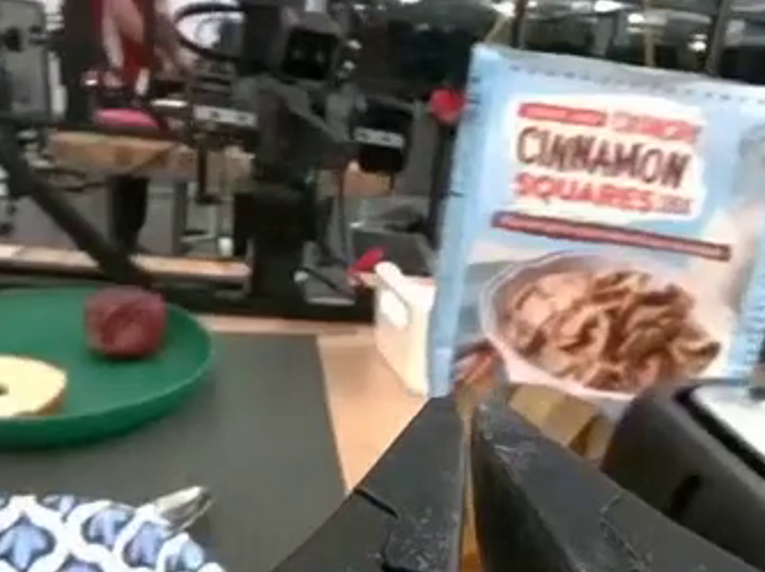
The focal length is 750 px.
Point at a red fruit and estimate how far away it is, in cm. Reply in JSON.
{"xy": [125, 313], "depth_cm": 62.5}
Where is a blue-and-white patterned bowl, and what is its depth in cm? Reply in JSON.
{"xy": [24, 543], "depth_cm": 35.8}
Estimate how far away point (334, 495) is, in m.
0.476
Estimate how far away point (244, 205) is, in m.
0.743
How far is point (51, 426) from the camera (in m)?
0.474
